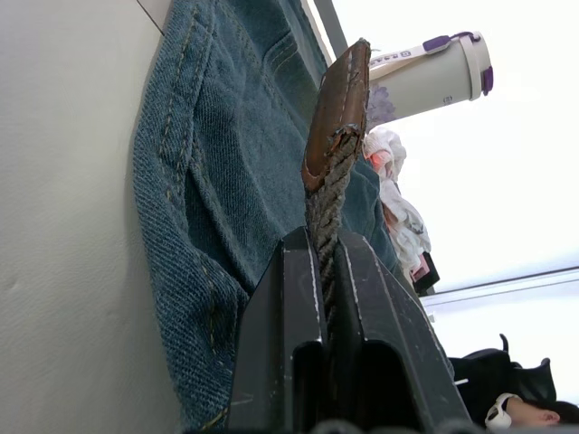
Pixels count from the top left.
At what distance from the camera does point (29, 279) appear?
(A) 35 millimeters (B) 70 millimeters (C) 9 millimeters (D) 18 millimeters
(B)
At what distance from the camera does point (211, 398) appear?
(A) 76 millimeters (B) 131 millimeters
(A)
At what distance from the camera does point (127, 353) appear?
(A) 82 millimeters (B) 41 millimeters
(A)
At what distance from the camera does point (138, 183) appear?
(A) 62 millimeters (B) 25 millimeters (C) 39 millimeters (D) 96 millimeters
(D)
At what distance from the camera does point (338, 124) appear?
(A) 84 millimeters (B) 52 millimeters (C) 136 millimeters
(A)
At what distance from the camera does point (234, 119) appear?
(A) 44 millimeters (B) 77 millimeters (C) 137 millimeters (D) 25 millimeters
(C)
